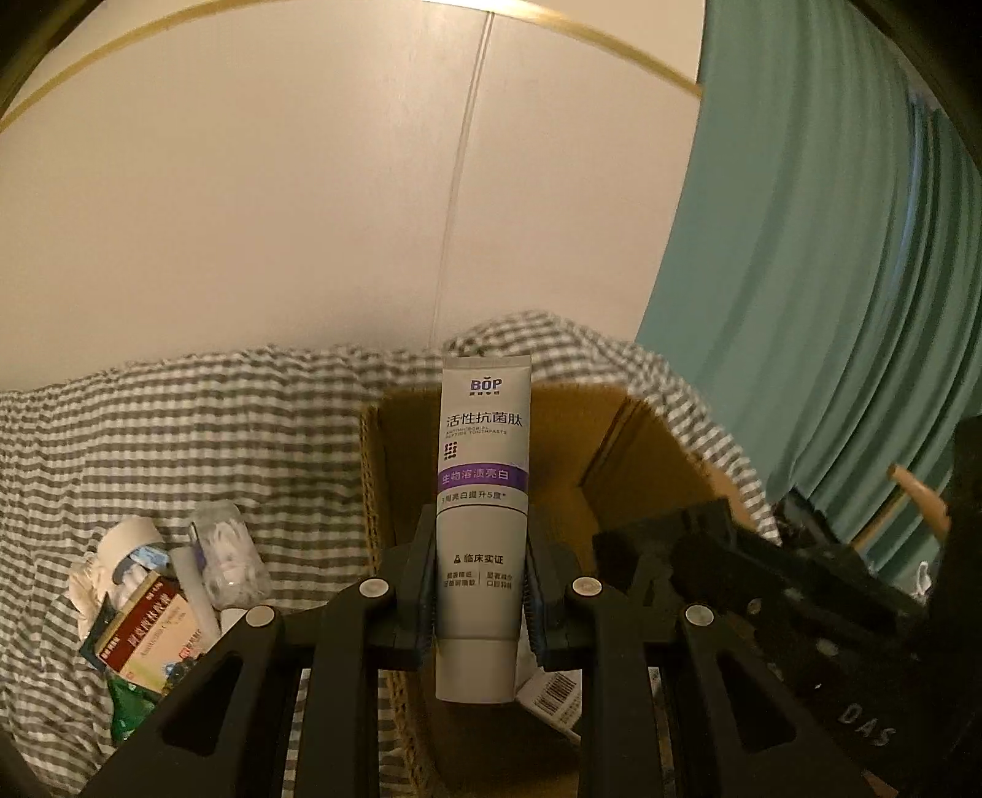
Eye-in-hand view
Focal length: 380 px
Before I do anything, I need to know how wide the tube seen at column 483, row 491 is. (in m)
0.025 m
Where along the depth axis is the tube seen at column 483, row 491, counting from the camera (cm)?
10.1 cm
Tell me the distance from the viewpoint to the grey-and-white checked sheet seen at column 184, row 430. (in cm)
30.3 cm
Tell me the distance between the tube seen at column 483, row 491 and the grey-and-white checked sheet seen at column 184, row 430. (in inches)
14.5 in
